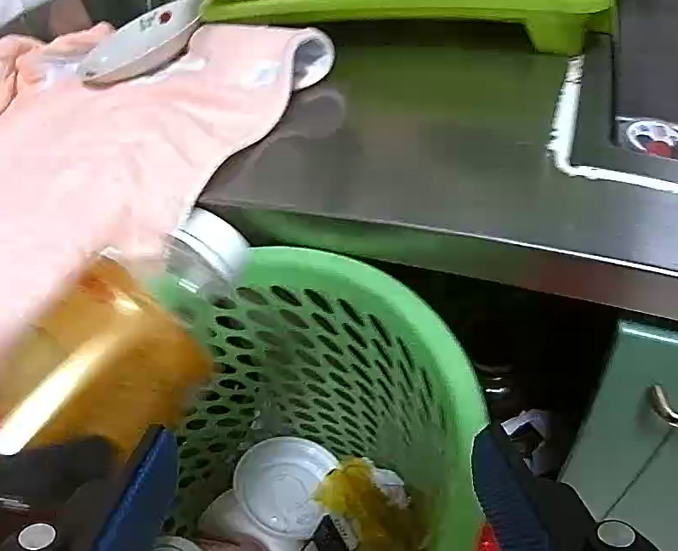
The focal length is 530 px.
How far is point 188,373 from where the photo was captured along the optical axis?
16.5 centimetres

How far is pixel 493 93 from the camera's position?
348mm

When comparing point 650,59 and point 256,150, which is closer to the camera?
point 256,150

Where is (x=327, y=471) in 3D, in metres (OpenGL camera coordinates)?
(-0.009, -0.167, -0.424)

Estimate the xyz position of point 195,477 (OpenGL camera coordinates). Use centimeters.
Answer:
(-12.0, -16.9, -40.3)

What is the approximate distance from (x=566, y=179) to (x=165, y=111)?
314 millimetres

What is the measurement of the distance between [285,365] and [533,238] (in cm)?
20.9

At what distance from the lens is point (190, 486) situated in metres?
0.398

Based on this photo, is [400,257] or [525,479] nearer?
[525,479]

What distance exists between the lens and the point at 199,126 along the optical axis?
1.221 feet

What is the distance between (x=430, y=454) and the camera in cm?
29.0

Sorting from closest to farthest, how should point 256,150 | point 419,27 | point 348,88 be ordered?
1. point 256,150
2. point 348,88
3. point 419,27

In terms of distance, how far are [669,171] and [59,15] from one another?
807 millimetres

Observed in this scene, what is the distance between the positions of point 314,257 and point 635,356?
197mm

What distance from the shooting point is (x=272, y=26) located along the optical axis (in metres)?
0.456

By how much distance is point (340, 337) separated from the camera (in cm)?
33.4

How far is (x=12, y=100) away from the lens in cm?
65.6

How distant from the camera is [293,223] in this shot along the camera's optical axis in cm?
31.1

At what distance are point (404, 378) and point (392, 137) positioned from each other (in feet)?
0.507

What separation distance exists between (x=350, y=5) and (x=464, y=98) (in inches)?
5.33

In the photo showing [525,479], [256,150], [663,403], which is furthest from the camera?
[256,150]

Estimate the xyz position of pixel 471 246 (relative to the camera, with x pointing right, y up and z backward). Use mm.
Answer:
(68, 15, -261)

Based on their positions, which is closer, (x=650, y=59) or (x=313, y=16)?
(x=313, y=16)
